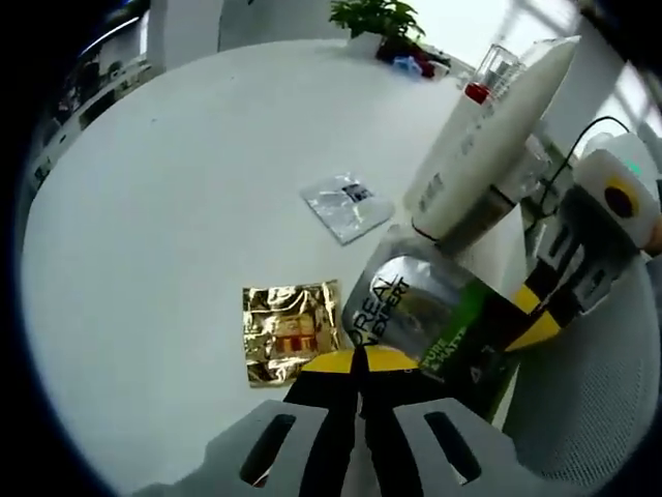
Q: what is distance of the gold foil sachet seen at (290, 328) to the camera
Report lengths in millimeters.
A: 125mm, roughly.
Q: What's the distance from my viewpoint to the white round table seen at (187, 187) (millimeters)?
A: Roughly 154mm from the viewpoint.
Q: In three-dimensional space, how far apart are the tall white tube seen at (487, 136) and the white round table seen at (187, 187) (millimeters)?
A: Just about 229mm.
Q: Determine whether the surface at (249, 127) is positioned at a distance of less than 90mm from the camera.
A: no
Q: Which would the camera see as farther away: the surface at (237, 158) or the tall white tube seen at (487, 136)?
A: My answer is the surface at (237, 158).
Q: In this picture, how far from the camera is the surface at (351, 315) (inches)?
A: Roughly 5.3in.
